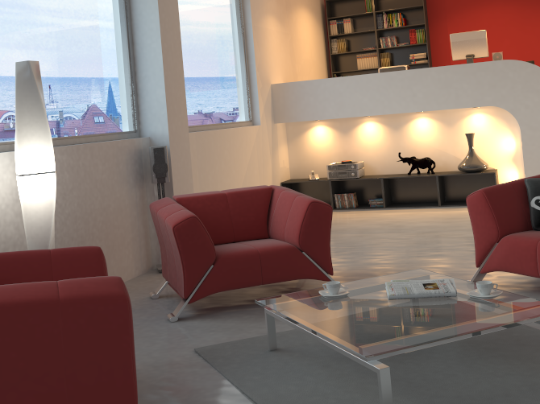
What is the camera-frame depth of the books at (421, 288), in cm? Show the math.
Edge pixels: (386, 290), (456, 287)
Real size across the view ≈ 37.2 cm
Size in pixels = √((456 − 386)² + (290 − 287)²) = 70 px
Focal length ≈ 710 px
Distance = focal length × real size / size in pixels = 710 × 37.2 / 70 = 377.3 cm
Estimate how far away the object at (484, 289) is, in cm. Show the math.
Edge pixels: (467, 292), (501, 292)
Real size across the view ≈ 17.2 cm
Size in pixels = 501 − 467 = 34 px
Distance = focal length × real size / size in pixels = 710 × 17.2 / 34 = 359.2 cm
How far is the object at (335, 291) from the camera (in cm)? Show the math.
Edge pixels: (318, 292), (348, 290)
Real size across the view ≈ 16.3 cm
Size in pixels = √((348 − 318)² + (292 − 290)²) = 30 px
Distance = focal length × real size / size in pixels = 710 × 16.3 / 30 = 385.8 cm
